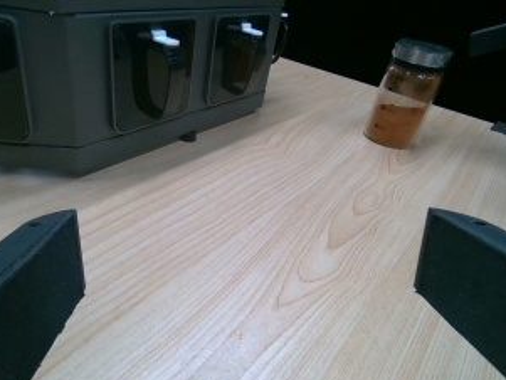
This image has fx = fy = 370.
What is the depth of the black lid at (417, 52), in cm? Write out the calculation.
Physical span ≈ 5.6 cm
Edge pixels: (396, 47), (448, 60)
Apparent span = √((448 − 396)² + (60 − 47)²) = 54 px
Depth = focal length × physical span / apparent span = 370 × 5.6 / 54 = 38.4 cm
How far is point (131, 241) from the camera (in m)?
0.270
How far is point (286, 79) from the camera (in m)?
0.700
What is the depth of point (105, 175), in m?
0.338
